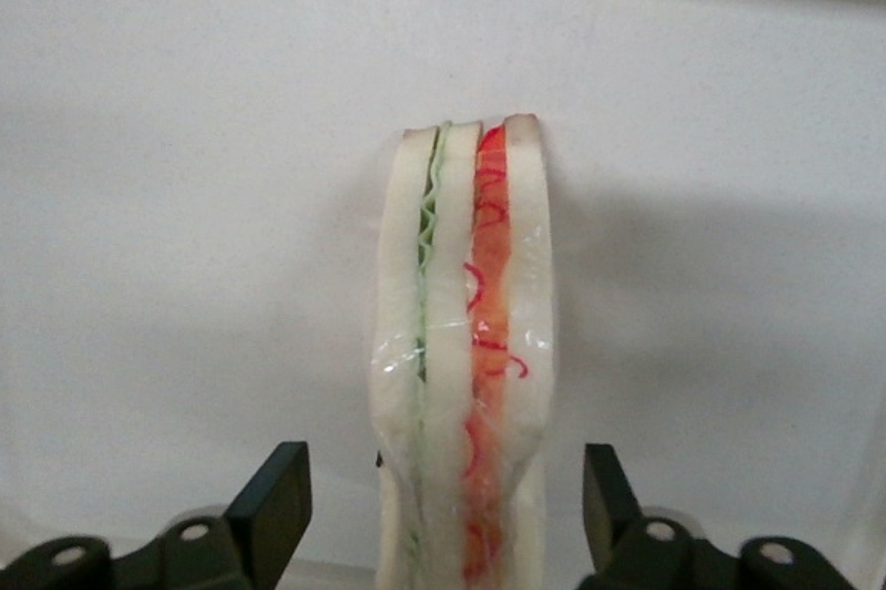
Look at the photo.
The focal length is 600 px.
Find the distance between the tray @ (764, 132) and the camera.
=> about 20cm
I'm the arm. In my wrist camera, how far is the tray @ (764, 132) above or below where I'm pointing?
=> 9cm up
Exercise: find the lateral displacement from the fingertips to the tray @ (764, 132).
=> 10cm right
